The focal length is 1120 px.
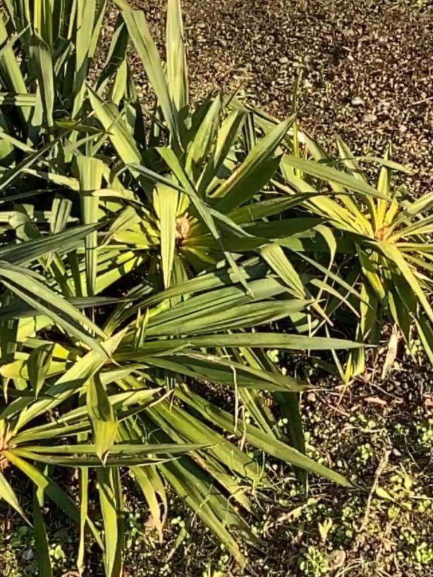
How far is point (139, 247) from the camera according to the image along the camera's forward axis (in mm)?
2236

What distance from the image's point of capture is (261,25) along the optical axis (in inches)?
167

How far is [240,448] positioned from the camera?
2.05 metres

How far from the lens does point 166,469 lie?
2024mm

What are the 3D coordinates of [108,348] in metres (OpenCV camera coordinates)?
(-0.20, 0.11, 2.02)

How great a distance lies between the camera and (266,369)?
233cm

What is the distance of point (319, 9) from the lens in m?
4.43

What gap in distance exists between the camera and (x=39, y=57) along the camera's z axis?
223 cm

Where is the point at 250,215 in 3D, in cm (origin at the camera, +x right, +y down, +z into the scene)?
(7, -15, 233)

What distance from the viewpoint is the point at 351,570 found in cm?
184

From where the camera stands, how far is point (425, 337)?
234 cm
